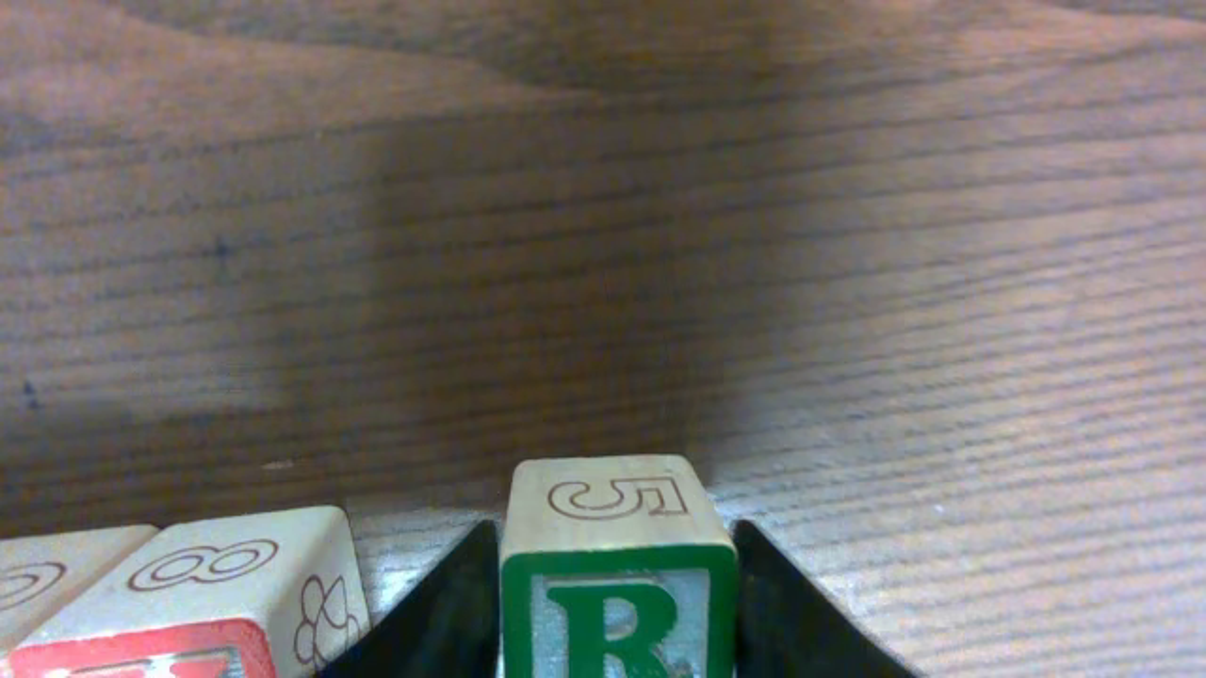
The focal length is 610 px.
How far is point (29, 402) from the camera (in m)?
0.10
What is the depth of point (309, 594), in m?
0.09
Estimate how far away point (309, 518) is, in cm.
9.9
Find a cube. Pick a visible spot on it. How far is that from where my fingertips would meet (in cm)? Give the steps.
Where the fingertips would meet: at (601, 556), depth ≈ 9.5 cm
Cube: at (617, 565), depth ≈ 7.5 cm
Ahead = object depth - fingertip depth = 7.5 - 9.5 = -2.0 cm
Right of the fingertips ≈ 0.2 cm
Down from the fingertips ≈ -0.6 cm
Distance = √(ahead² + right² + down²) = √((-2.0)² + 0.2² + (-0.6)²) = 2.1 cm
